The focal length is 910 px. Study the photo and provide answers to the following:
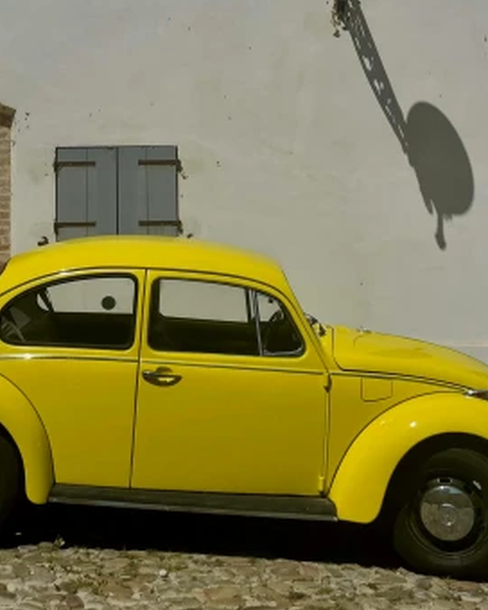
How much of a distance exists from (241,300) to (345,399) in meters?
0.74

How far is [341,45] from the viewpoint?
286 inches

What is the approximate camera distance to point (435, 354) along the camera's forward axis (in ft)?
17.5

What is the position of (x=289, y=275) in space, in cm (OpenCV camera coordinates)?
(37, -25, 741)

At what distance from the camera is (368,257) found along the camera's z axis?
7.39 metres

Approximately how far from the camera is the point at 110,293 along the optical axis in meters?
4.91

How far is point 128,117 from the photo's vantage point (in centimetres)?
726

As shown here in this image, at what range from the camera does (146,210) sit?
23.9ft

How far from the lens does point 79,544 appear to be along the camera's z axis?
5.10m

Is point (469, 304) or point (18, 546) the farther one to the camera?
point (469, 304)

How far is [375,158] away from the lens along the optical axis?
289 inches

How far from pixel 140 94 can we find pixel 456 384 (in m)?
3.69

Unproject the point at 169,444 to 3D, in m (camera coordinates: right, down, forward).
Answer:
(-0.38, 0.70, 4.78)

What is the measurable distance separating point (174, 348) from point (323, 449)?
92 centimetres

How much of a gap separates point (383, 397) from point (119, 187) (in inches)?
130

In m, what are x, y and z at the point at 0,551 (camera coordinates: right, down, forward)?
(-1.26, 1.26, 4.87)

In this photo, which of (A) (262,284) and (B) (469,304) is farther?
(B) (469,304)

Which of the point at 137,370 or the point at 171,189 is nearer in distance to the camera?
the point at 137,370

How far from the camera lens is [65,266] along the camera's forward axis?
195 inches

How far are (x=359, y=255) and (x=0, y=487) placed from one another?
12.0 feet

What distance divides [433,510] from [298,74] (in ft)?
12.5
